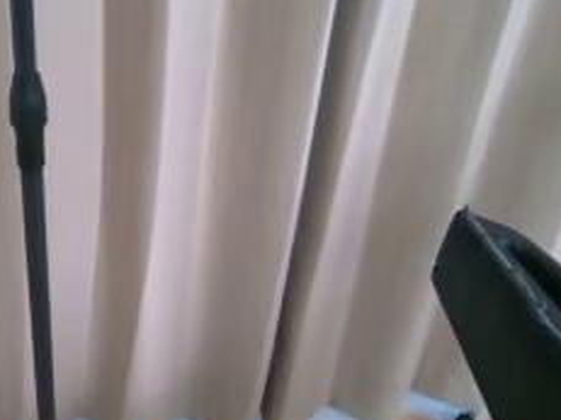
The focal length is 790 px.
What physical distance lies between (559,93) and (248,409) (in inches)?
25.21

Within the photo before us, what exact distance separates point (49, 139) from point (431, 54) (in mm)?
480

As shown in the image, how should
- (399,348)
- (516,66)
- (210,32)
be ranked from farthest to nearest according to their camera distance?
(399,348), (516,66), (210,32)

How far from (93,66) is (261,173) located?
0.26 m

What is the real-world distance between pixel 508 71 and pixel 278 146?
320mm

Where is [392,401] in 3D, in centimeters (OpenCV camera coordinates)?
(18.3, 32.6, 140.6)

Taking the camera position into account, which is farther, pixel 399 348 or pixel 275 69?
pixel 399 348

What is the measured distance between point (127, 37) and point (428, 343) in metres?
0.81

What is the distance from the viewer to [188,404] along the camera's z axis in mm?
1369

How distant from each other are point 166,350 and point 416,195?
43.1cm

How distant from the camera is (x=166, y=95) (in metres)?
0.95

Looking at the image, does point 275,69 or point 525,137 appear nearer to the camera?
point 275,69

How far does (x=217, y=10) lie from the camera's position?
947 millimetres

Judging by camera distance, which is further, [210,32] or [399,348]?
[399,348]

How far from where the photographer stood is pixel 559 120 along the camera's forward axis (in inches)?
46.32

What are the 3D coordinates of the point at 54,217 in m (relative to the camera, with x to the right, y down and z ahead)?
(-0.302, 0.007, 1.043)

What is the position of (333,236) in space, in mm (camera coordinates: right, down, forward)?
(68, 37, 1143)

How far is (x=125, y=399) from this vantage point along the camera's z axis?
123.7 centimetres

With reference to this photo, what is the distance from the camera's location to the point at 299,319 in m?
1.21

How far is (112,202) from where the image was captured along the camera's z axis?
1.05 m

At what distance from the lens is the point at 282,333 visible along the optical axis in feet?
4.09

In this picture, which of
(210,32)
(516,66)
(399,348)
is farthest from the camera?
(399,348)

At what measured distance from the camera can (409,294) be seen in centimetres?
126.3
